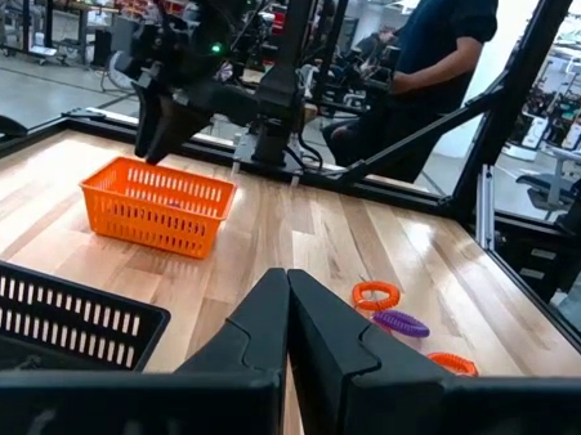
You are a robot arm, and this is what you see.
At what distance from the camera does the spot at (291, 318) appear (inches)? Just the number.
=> 3.4
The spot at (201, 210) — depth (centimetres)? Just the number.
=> 51.9
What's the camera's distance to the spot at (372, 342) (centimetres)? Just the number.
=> 6.9
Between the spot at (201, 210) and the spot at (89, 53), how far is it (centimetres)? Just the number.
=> 441.5
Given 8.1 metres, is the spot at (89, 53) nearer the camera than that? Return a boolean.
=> true
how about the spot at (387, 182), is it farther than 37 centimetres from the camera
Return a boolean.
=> true
